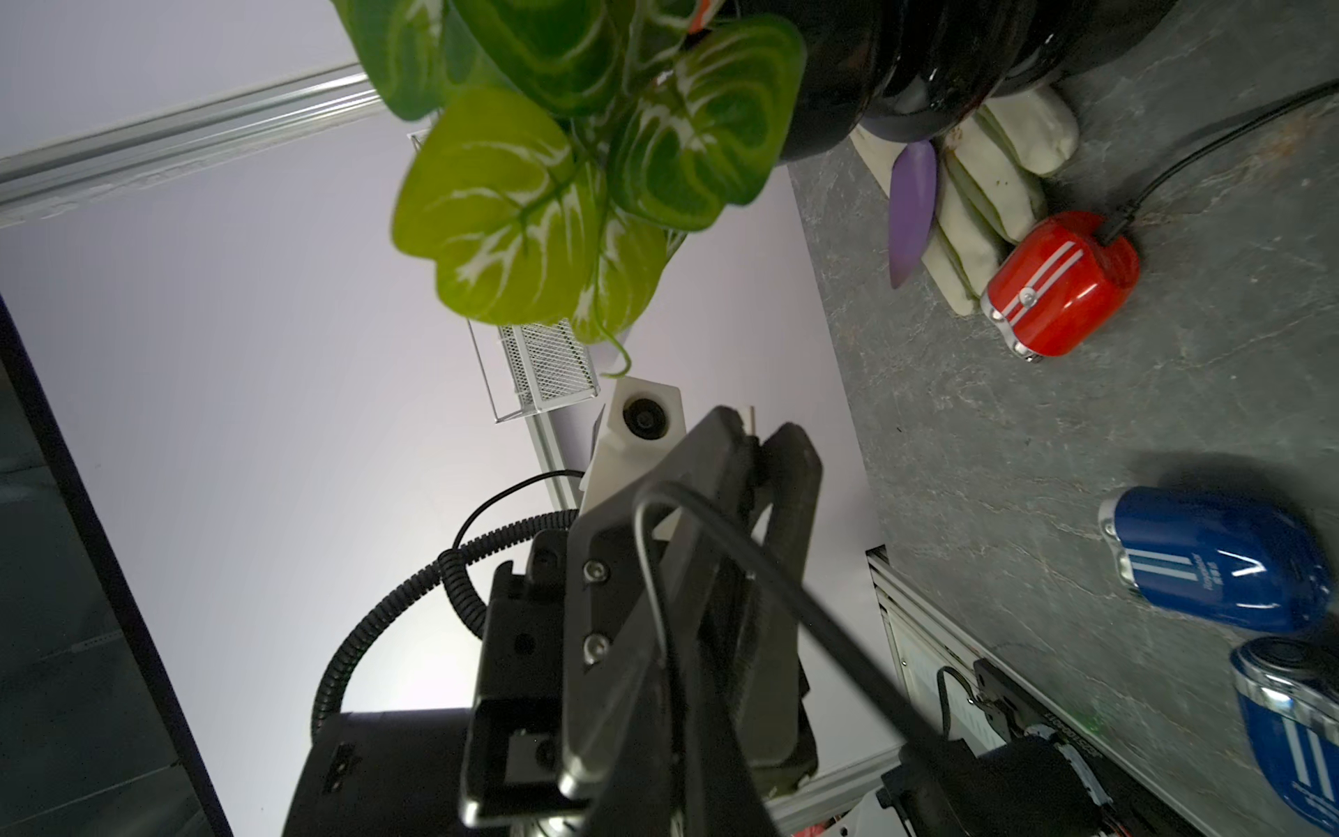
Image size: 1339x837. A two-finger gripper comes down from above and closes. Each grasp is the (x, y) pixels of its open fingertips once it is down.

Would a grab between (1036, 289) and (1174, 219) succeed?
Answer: No

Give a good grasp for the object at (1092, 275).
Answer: [[1047, 204], [1149, 322]]

